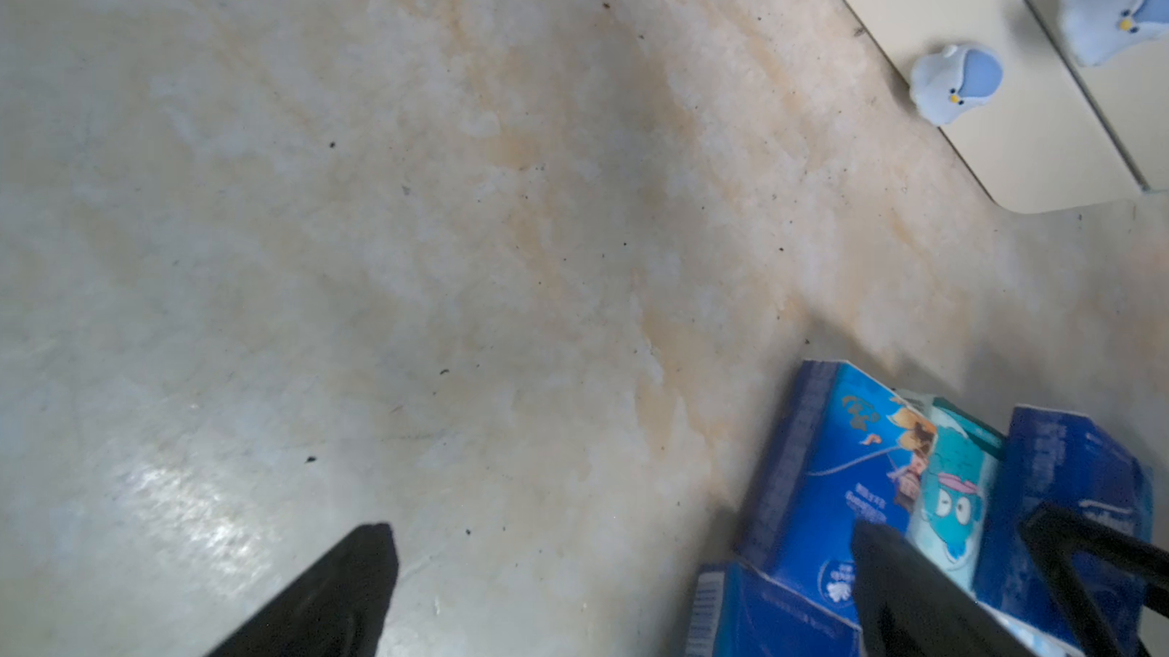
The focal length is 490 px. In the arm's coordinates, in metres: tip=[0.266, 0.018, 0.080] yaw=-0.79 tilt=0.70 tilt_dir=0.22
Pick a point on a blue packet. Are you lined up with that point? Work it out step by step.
Blue packet: at (772, 653)
Where the gripper would land if it went straight down: (547, 462)
Error right in the image ≈ 0.063 m
Error up in the image ≈ -0.053 m
Image right, in the arm's axes = (cos(yaw), sin(yaw)) = (cos(-0.79), sin(-0.79)) = (0.704, -0.710)
Image up, in the arm's axes = (-sin(yaw), cos(yaw)) = (0.710, 0.704)
Move = error right × image right + error up × image up = 0.063 × (0.704, -0.710) + (-0.053) × (0.710, 0.704) = (0.007, -0.082) m
Goal = tip + move = (0.266, 0.018) + (0.007, -0.082) = (0.273, -0.064) m
Distance to move = √(0.007² + (-0.082)²) = 0.082 m
Lined up (within 0.02 m)? 0.082 ≥ 0.02, so no
